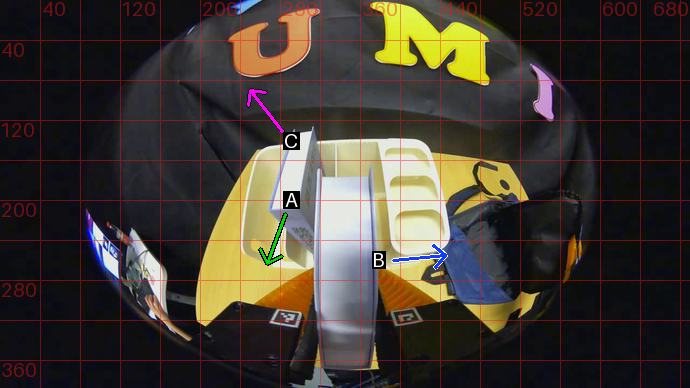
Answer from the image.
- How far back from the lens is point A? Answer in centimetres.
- Approximately 31.9 centimeters
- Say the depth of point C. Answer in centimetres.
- Approximately 38.8 centimeters
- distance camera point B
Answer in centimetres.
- Approximately 31.5 centimeters
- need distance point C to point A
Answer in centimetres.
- Approximately 58.0 centimeters
